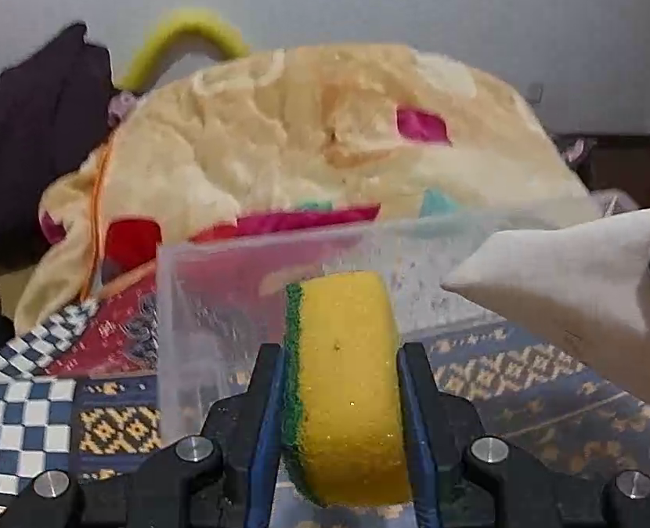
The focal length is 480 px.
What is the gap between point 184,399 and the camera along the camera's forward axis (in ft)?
0.51

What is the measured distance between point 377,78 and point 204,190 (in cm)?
33.0

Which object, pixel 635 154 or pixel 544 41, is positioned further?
pixel 635 154

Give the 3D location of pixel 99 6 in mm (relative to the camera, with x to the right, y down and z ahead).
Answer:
(-685, -753, 1173)

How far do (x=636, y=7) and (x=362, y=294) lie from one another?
7.111 feet

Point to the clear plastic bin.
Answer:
(218,326)

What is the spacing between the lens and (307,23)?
1372 millimetres

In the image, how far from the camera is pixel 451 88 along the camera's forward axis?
0.75 metres

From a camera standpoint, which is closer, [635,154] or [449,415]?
[449,415]

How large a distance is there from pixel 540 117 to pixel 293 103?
1.50 metres

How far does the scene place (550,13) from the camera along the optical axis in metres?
1.48

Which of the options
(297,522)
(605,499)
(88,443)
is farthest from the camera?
(88,443)

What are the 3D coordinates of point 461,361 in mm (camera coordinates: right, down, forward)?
(74, 54, 253)

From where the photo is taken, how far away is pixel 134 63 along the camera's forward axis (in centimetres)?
130.7

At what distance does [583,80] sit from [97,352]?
2.05 metres

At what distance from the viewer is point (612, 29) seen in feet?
5.12

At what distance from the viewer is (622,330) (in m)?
0.13

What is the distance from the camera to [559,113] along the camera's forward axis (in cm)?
180.5
